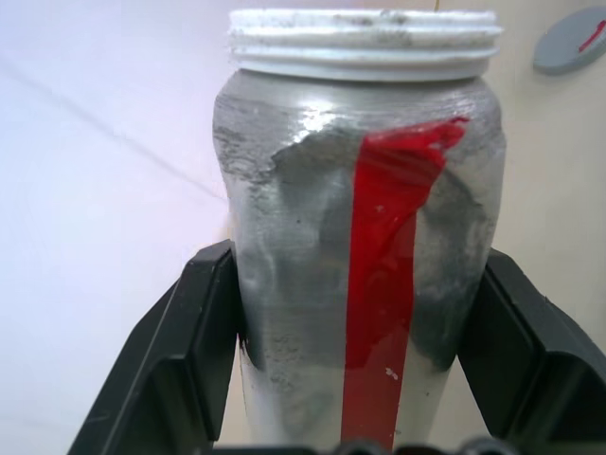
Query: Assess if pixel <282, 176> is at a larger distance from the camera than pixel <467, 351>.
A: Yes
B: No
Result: B
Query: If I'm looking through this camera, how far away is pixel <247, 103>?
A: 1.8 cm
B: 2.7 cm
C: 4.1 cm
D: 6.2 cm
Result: D
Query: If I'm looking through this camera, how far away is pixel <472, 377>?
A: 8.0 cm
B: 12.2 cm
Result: A
